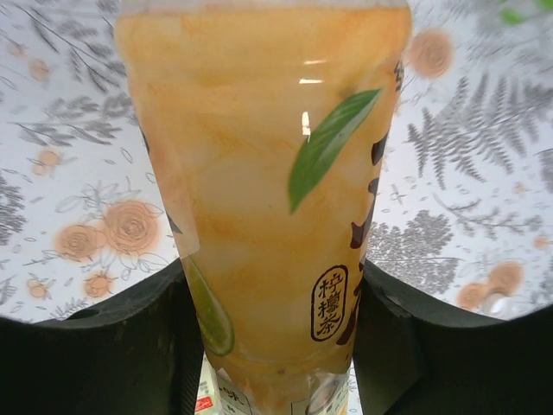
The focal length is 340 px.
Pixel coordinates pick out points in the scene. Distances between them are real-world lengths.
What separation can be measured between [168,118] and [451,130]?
12.09 inches

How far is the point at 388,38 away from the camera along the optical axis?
6.1cm

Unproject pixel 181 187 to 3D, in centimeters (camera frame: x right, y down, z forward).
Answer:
(-1.9, -0.4, 7.0)

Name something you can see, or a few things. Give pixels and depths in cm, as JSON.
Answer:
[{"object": "yellow bottle", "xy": [259, 190], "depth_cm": 6.6}]

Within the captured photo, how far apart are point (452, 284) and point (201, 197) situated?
1.113ft

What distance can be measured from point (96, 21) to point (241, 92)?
0.816 ft

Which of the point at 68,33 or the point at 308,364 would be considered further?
the point at 68,33

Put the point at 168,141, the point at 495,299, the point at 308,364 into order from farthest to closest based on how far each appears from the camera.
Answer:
the point at 495,299
the point at 308,364
the point at 168,141

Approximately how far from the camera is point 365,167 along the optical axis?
0.071 m

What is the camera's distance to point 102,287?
27.7 cm

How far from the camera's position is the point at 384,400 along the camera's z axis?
85mm

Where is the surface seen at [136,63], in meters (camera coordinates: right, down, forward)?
(-0.025, -0.026, 0.061)

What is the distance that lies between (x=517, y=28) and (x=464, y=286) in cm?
24.4

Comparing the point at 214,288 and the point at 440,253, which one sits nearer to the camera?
the point at 214,288

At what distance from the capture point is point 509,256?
342mm

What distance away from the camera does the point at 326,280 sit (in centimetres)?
8.1

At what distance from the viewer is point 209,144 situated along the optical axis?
0.204 ft

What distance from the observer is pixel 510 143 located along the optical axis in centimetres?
31.8
